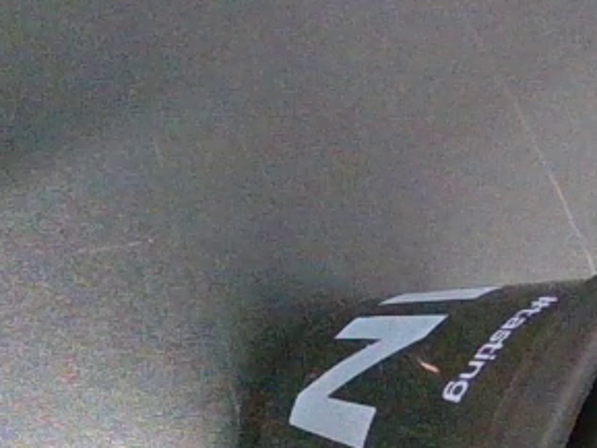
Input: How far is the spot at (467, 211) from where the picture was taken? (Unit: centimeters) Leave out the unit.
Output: 20.6
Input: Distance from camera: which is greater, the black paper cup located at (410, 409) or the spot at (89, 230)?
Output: spot at (89, 230)
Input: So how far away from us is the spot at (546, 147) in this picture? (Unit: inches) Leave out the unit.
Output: 8.7
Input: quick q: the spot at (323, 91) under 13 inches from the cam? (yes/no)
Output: yes
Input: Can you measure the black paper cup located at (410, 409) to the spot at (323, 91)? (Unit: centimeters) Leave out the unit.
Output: 9.0
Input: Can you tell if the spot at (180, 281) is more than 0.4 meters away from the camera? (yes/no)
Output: no
